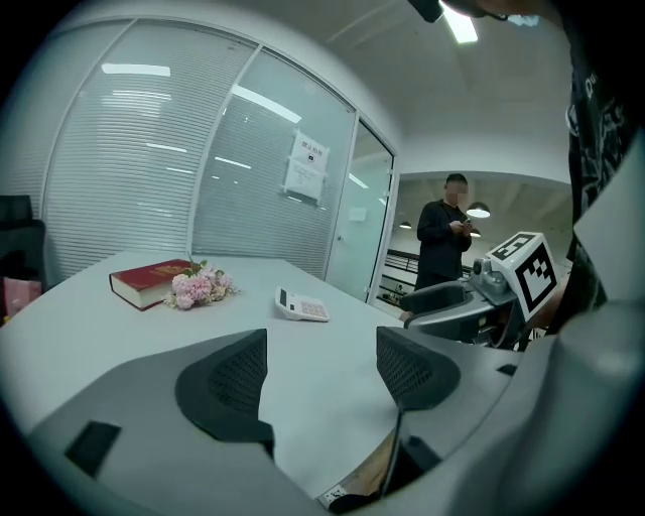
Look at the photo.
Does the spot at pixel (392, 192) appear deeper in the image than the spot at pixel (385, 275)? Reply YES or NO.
NO
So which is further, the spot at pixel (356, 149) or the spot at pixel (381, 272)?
The spot at pixel (381, 272)
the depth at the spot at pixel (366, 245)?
2.12 m
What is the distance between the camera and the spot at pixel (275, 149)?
0.92 m
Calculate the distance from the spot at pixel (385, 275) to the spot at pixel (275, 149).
2.72 m
